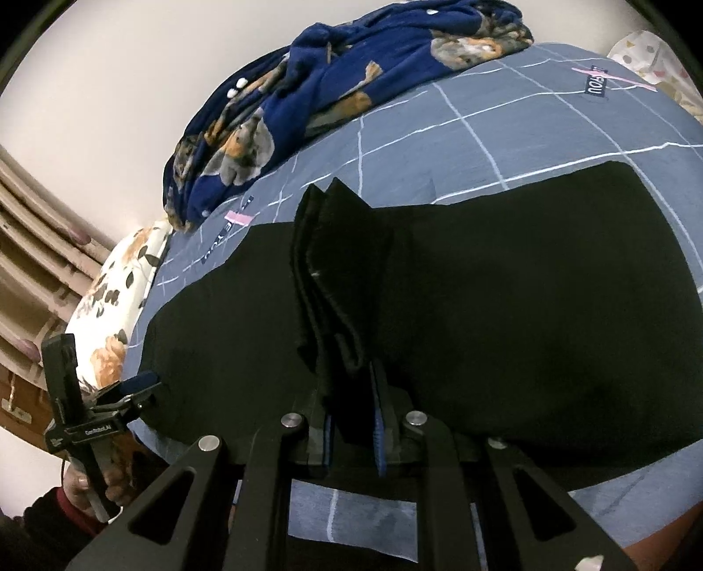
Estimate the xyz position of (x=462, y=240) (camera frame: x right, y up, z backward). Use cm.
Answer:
(6.7, 3.4, -15.0)

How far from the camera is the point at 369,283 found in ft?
0.486

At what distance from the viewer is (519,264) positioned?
0.410ft

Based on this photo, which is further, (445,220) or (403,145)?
(403,145)

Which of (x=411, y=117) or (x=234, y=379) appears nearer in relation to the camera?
(x=234, y=379)

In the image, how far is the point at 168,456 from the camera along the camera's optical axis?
21.6cm

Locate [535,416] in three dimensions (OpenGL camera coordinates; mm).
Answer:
(80, -51, -89)

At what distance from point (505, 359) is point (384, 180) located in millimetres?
189

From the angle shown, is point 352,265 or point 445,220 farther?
point 445,220

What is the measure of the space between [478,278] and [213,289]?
267mm

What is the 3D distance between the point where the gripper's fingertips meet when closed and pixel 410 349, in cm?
3.3

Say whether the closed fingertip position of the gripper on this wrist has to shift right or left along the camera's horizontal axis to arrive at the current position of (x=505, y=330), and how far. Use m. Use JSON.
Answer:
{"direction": "right", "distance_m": 0.074}

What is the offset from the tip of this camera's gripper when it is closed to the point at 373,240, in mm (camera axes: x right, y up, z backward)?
(12, 70, -29)

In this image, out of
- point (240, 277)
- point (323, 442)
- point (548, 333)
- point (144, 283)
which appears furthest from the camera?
point (144, 283)

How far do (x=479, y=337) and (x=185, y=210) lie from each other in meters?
0.611

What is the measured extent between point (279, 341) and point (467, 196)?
172 millimetres

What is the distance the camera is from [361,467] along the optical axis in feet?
0.396

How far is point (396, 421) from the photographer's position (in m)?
0.078

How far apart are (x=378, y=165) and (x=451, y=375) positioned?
0.710 ft

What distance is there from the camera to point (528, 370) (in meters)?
0.101

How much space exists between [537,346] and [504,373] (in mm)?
21

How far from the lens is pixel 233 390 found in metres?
0.195

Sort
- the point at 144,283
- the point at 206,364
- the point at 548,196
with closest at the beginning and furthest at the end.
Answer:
1. the point at 548,196
2. the point at 206,364
3. the point at 144,283

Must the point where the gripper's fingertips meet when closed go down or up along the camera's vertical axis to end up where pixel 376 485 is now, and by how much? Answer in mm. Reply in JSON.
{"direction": "down", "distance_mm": 57}

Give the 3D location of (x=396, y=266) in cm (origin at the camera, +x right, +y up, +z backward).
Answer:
(2.8, 1.9, -16.4)

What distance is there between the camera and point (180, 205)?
19.32 inches

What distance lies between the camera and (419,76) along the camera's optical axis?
0.288 m
